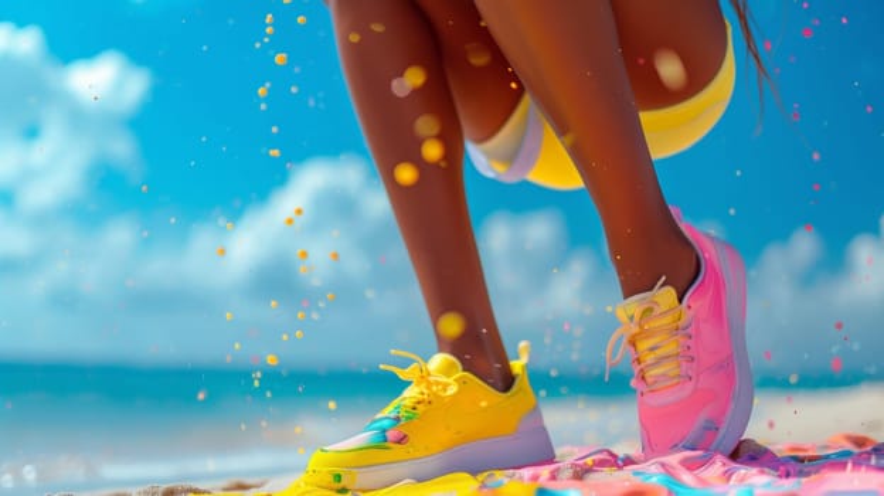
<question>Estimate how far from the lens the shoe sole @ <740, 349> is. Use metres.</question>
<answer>About 1.332 metres.</answer>
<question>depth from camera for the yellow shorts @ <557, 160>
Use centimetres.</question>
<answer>About 165.1 centimetres.</answer>
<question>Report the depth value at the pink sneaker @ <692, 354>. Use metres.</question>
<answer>About 1.291 metres.</answer>
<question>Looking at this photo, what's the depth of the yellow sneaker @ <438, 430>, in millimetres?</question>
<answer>About 1394 millimetres.</answer>
